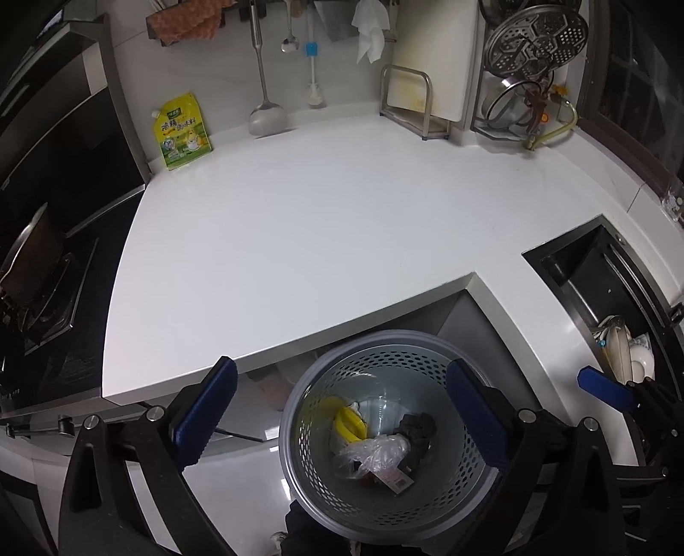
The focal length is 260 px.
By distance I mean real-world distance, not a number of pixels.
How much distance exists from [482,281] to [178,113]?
2.365 feet

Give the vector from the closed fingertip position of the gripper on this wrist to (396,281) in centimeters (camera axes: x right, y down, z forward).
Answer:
(6.0, -4.0, 15.3)

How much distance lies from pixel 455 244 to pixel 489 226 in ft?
0.277

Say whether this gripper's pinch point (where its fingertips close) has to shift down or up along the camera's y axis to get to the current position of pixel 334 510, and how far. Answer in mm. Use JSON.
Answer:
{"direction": "down", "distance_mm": 216}

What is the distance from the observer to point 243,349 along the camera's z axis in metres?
0.239

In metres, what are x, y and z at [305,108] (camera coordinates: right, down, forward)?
(-0.099, -0.472, 0.578)

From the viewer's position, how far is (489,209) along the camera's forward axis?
0.365 meters

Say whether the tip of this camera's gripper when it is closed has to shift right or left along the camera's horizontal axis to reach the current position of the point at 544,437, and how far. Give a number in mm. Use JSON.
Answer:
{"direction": "right", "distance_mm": 62}

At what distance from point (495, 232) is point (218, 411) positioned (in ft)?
1.283

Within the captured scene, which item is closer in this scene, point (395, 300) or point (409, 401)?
point (395, 300)

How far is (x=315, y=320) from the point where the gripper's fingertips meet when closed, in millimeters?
129

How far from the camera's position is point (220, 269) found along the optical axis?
0.301 m

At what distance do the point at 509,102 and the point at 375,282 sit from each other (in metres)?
0.503

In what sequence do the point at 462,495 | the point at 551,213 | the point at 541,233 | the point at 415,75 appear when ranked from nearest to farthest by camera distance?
the point at 462,495 < the point at 541,233 < the point at 551,213 < the point at 415,75

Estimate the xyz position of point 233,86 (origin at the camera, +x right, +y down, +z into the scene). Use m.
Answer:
(-0.264, -0.485, 0.459)

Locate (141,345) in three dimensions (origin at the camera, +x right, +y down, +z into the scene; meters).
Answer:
(-0.237, 0.070, 0.237)

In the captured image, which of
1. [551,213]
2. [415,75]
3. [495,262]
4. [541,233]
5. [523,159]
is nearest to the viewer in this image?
[495,262]

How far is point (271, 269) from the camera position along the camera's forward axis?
29.8cm

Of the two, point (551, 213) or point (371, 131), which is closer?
point (551, 213)

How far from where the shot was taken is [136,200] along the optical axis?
44.4cm

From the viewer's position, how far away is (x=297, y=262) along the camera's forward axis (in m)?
0.303

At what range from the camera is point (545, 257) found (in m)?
0.304

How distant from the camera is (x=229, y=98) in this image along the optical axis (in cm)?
47.9

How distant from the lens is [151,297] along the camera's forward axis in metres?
0.278

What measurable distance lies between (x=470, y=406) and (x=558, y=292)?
30.5 cm

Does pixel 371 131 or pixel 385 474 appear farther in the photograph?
pixel 371 131

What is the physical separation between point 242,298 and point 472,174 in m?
0.462
